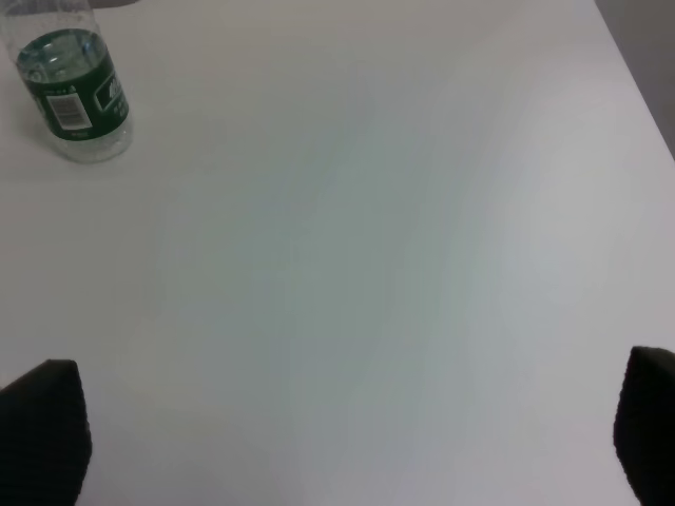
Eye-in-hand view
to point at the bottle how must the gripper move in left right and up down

left by 0.172 meters, then up by 0.048 meters

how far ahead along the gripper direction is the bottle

roughly 0.306 meters

